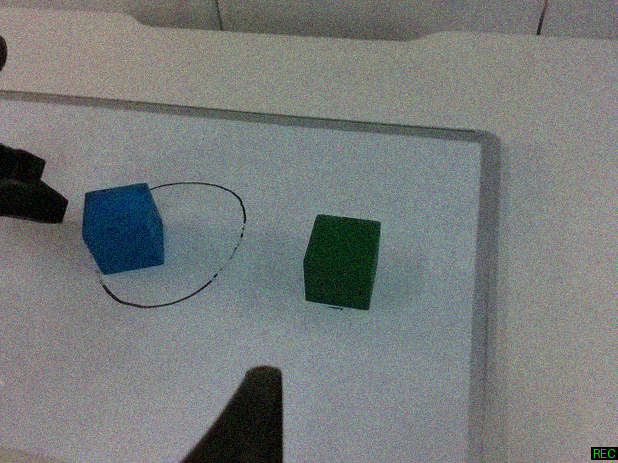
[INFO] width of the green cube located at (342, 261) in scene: 5.2 centimetres.
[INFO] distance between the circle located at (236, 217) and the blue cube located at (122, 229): 10.6 centimetres.
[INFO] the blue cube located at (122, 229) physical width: 6.4 centimetres.
